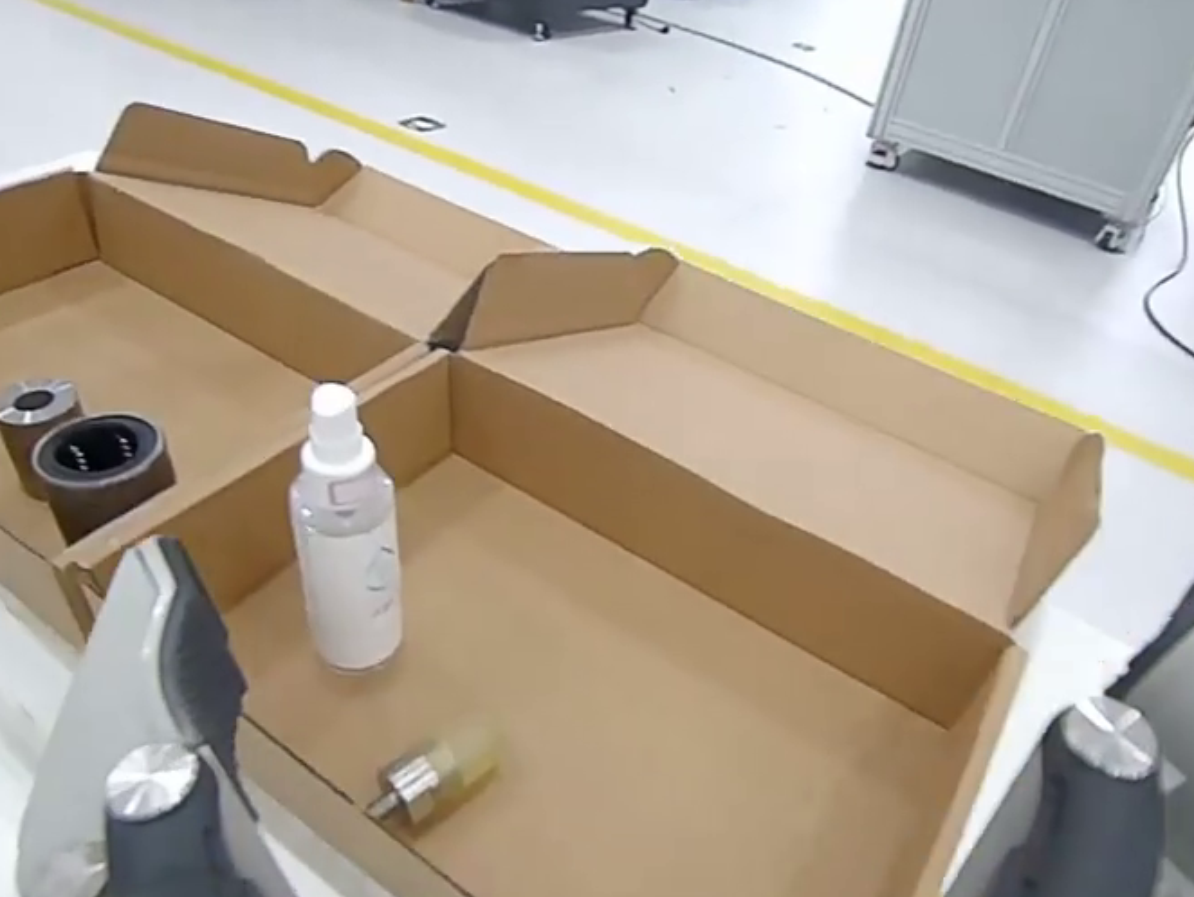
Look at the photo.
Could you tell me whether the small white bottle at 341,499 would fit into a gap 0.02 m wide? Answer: No
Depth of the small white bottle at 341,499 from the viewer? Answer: Roughly 0.323 m
